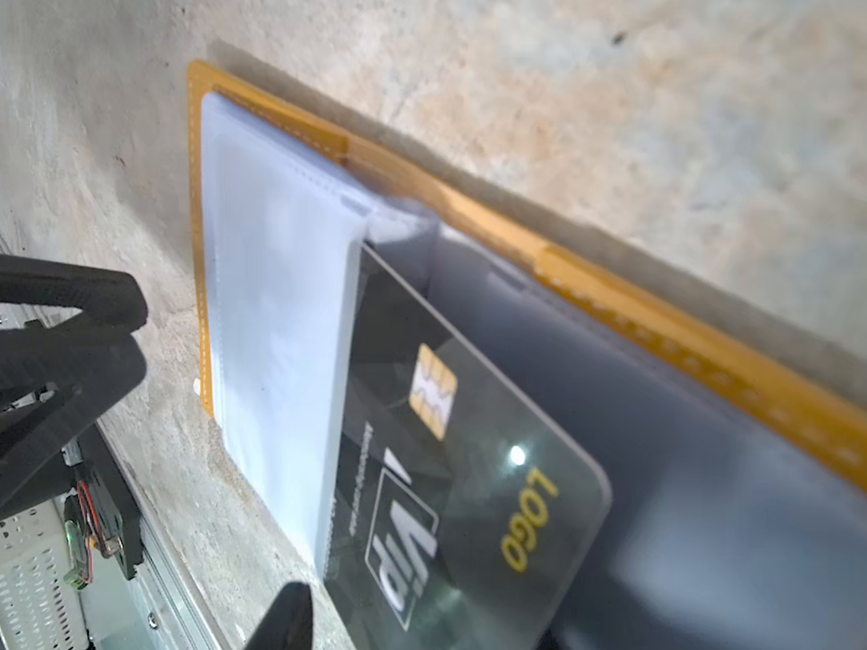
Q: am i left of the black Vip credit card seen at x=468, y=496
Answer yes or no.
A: yes
